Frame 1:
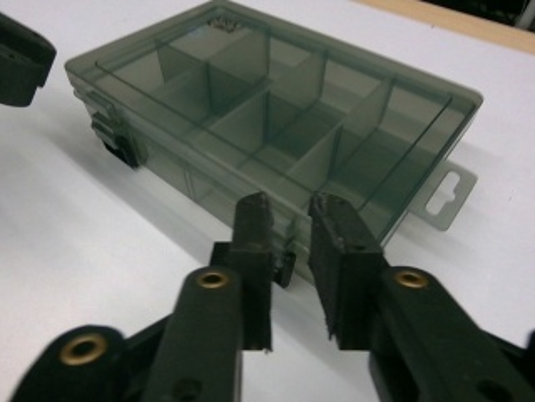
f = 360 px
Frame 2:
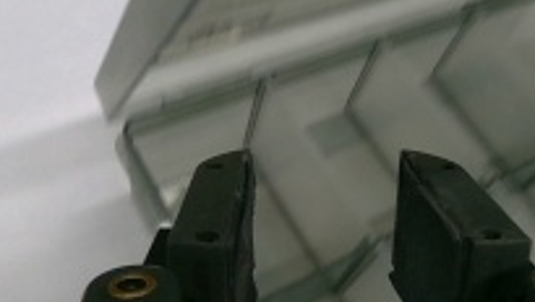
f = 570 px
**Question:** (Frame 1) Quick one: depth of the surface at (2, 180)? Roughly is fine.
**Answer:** Around 215 mm.

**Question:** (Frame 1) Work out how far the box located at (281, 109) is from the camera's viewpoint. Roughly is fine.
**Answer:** The depth is 224 mm.

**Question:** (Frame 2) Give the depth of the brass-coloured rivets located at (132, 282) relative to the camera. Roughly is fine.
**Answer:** Around 74 mm.

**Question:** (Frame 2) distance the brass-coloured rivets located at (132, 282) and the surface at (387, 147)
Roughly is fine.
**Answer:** My estimate is 165 mm.

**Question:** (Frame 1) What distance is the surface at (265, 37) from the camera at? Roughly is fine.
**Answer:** It's about 260 mm away.

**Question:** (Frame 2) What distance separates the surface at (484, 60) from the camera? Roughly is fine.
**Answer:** About 226 mm from the camera.

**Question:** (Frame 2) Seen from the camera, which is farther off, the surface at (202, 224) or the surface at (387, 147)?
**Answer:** The surface at (387, 147) is the farther one.

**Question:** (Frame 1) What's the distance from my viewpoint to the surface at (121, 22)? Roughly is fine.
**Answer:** Estimated at 345 mm.

